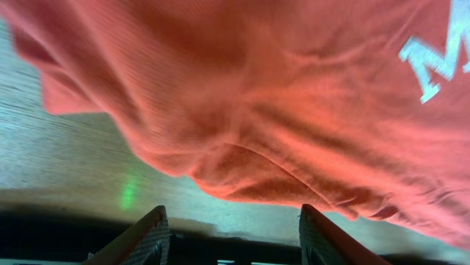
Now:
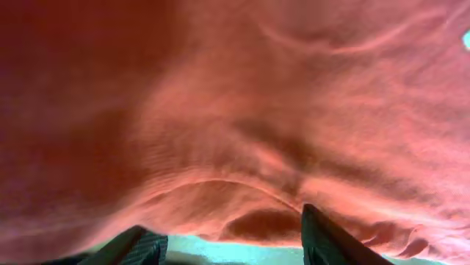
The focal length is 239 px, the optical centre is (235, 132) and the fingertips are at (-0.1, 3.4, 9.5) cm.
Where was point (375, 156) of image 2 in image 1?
[350, 131]
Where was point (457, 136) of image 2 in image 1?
[406, 118]
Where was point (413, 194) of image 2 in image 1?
[379, 163]
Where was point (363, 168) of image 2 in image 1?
[342, 140]
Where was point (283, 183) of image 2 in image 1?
[286, 154]
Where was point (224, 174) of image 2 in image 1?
[245, 143]
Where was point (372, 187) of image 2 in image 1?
[350, 156]
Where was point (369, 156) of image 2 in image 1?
[346, 131]
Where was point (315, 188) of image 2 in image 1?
[309, 155]
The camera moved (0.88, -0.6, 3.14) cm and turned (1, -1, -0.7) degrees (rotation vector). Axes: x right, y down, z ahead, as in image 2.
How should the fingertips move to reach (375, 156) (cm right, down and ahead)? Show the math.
Same point in image 1: (350, 131)
Lens distortion: small
Corrected for the turn = (350, 131) rotated by (-1, 1, 0.7) degrees = (355, 137)
Parallax in x = 355 - 375 = -20 px
Pixels from centre = 355 - 235 = 120 px
Depth = (focal length × move right - pixels from centre × move ahead) / parallax = (239 × 0.88 - 120 × 3.14) / (-20) = (210.32 - 376.8) / (-20) = -166.48 / (-20) = 8.3 cm
Right of the camera = (x - centre x) × depth / focal length = (375 - 235) × 8.3 / 239 = 4.9 cm
Down from the camera = (y - centre y) × depth / focal length = (156 - 132) × 8.3 / 239 = 0.8 cm
From the fingertips = (right, down, depth) - fingertips = (4.9, 0.8, 8.3) - (-0.1, 3.4, 9.5) = (5.0, -2.6, -1.2) cm
Between the fingers? no
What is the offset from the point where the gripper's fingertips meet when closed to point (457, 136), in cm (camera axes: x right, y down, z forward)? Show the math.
Same point in image 1: (406, 118)
Lens distortion: small
Corrected for the turn = (406, 118) rotated by (-1, 1, 0.7) degrees = (412, 124)
Parallax in x = 412 - 457 = -45 px
Pixels from centre = 412 - 235 = 177 px
Depth = (focal length × move right - pixels from centre × move ahead) / parallax = (239 × 0.88 - 177 × 3.14) / (-45) = (210.32 - 555.78) / (-45) = -345.46 / (-45) = 7.7 cm
Right of the camera = (x - centre x) × depth / focal length = (457 - 235) × 7.7 / 239 = 7.2 cm
Down from the camera = (y - centre y) × depth / focal length = (136 - 132) × 7.7 / 239 = 0.1 cm
From the fingertips = (right, down, depth) - fingertips = (7.2, 0.1, 7.7) - (-0.1, 3.4, 9.5) = (7.3, -3.3, -1.8) cm
Between the fingers? no
